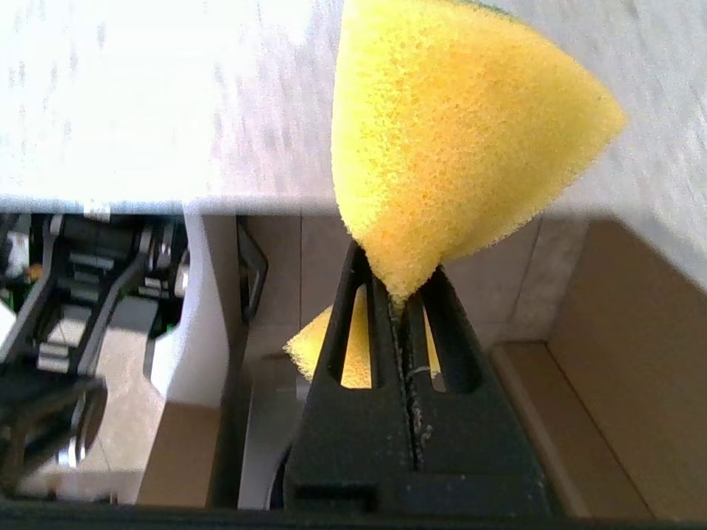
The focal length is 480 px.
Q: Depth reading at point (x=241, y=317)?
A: 39.2 inches.
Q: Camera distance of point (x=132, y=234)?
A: 33.9 inches.
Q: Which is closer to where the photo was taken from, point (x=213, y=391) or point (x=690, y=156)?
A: Point (x=690, y=156).
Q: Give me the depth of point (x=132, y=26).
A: 4.8 inches.
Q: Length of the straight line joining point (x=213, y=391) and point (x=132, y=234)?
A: 14.7 inches.
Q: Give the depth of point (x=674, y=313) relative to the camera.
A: 39.5 inches.
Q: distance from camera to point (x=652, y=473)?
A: 41.0 inches.
